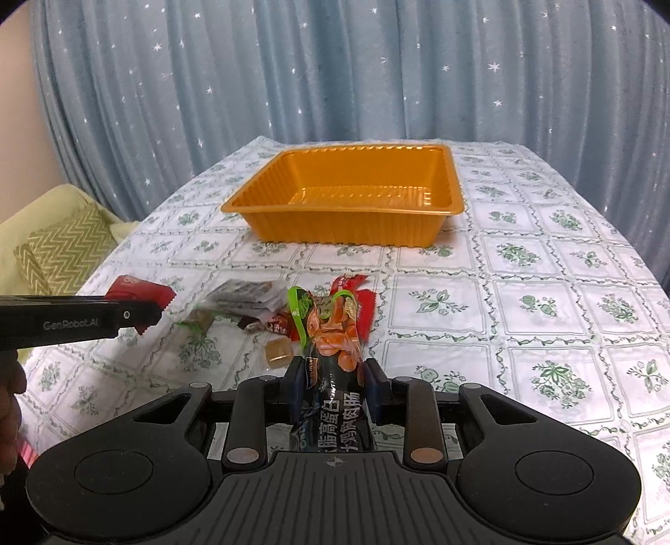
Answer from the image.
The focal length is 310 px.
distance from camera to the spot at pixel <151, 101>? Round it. It's 82 cm away.
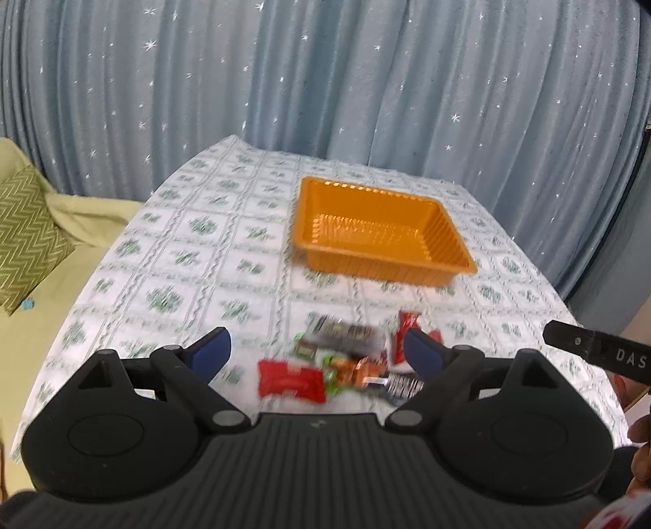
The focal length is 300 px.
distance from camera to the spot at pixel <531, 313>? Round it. It's 44 cm away.
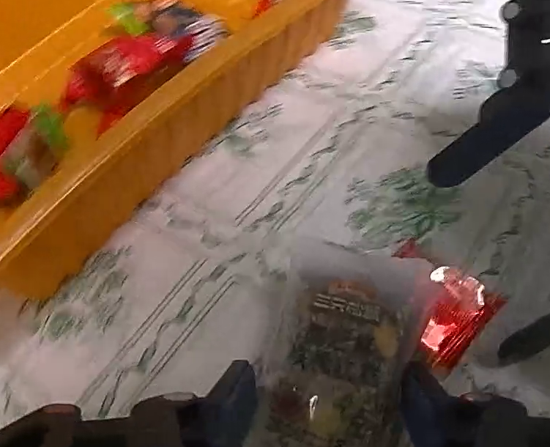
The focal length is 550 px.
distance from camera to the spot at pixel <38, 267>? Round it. It's 19 cm away.
